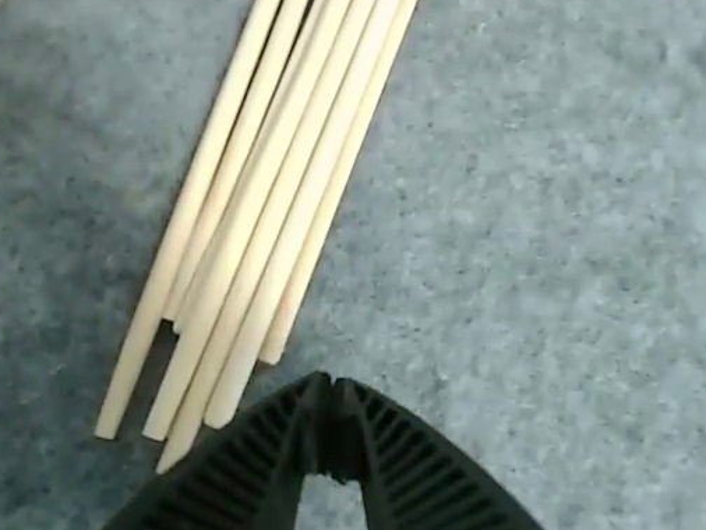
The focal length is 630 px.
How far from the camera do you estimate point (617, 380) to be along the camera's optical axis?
0.15m

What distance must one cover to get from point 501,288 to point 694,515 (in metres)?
0.07

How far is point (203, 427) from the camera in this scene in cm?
13.9

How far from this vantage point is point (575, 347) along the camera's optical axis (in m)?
0.15

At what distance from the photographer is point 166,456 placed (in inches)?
5.35

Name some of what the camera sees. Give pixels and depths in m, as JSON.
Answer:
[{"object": "loose chopsticks", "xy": [289, 147], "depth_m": 0.155}]

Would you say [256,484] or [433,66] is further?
[433,66]

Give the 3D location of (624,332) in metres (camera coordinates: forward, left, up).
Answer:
(0.149, -0.065, -0.016)

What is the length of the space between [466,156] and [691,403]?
0.08 m

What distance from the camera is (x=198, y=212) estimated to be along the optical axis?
0.15m

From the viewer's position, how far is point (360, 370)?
14.3 centimetres

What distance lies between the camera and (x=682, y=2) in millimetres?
175

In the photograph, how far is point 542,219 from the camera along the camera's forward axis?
0.510ft

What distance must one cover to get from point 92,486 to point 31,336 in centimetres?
3.5

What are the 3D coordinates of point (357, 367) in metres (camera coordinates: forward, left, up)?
(0.144, -0.001, -0.024)

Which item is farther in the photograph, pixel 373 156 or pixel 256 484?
pixel 373 156

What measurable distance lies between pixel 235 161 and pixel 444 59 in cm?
6.1

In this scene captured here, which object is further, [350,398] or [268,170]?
[268,170]
